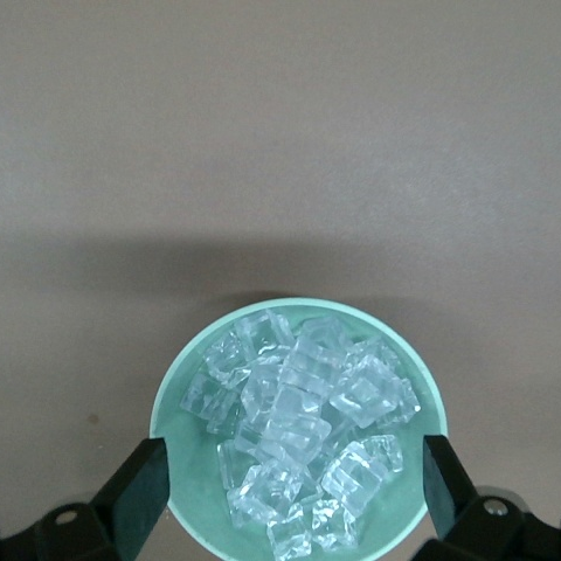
### fingertips—the bowl at (394, 513) distance in inches? No need to be exact.
3 in

### Check whether the ice at (334, 525) sits less than 7 in away from the jaw tips.
yes

